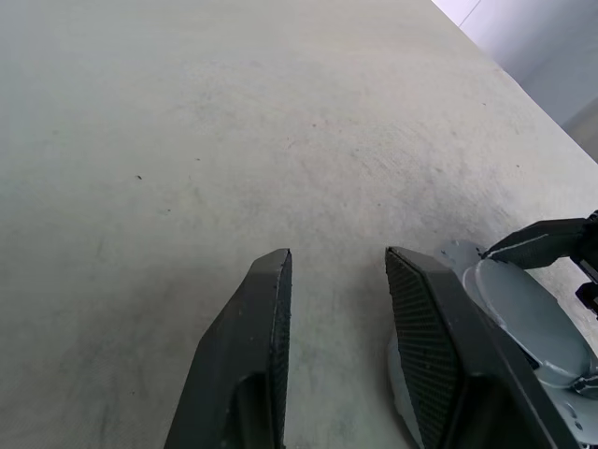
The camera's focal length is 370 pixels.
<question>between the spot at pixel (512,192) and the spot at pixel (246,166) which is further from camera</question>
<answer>the spot at pixel (512,192)</answer>
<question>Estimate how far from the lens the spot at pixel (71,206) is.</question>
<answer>about 0.130 m</answer>
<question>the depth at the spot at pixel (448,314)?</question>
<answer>about 0.067 m</answer>
